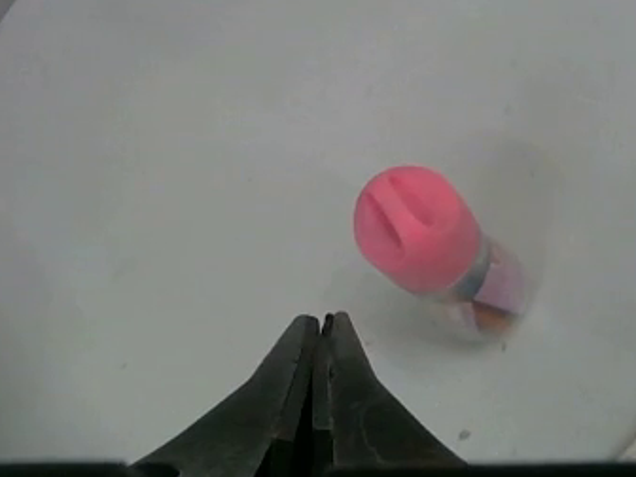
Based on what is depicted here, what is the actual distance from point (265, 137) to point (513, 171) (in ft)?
0.531

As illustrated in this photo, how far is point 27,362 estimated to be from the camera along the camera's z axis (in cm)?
50.4

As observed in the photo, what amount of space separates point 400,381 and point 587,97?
175 millimetres

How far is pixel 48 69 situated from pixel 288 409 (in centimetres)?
56.3

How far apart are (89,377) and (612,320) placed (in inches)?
12.34

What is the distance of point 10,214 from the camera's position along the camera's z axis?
22.07 inches

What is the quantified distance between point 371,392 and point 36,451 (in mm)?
432

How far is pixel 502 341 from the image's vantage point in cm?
36.2

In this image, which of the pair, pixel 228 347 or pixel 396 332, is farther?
pixel 228 347

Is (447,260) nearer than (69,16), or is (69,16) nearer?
(447,260)

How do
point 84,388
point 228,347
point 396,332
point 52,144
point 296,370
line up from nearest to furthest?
point 296,370 < point 396,332 < point 228,347 < point 84,388 < point 52,144

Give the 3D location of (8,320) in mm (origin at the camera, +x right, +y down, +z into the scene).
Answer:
(-214, 57, 525)

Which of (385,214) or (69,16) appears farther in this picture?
(69,16)

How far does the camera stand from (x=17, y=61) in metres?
0.617

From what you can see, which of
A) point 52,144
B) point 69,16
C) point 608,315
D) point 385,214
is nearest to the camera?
point 385,214

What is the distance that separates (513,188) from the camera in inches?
15.11

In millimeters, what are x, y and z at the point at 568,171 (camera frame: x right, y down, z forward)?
(127, -34, 373)

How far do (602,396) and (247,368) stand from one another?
0.192 metres

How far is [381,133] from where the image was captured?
17.00 inches

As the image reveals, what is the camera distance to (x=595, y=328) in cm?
34.4

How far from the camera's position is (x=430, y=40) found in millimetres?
437

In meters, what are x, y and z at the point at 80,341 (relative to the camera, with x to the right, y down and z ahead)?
(-0.153, 0.066, 0.488)

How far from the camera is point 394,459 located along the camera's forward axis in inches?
3.08
